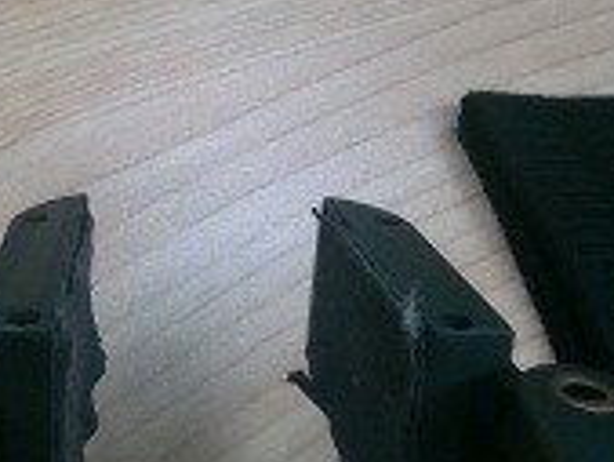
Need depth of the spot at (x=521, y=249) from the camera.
6.2 inches.
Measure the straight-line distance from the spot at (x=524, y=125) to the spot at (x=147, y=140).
3.0 inches.
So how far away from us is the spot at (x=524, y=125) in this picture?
6.6 inches.
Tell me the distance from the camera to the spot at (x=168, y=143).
5.7 inches.
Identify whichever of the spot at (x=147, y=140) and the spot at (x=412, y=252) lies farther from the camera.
The spot at (x=147, y=140).
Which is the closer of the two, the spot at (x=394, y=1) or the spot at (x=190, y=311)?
The spot at (x=190, y=311).
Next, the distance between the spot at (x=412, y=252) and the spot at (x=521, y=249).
2.8 inches.
